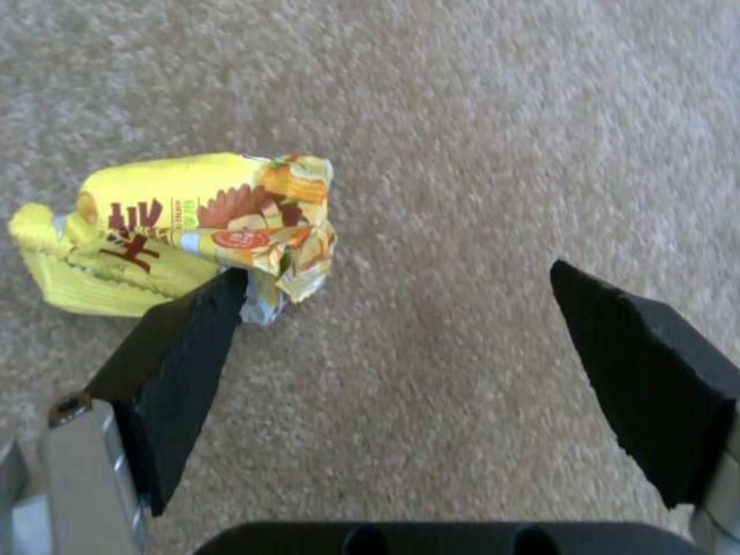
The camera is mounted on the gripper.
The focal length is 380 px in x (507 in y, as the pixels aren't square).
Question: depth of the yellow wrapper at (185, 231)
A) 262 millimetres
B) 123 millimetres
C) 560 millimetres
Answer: B)

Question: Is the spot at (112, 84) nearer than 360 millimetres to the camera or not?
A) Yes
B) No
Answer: A)

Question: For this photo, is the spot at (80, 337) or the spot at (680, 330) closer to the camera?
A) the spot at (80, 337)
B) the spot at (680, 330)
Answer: B)

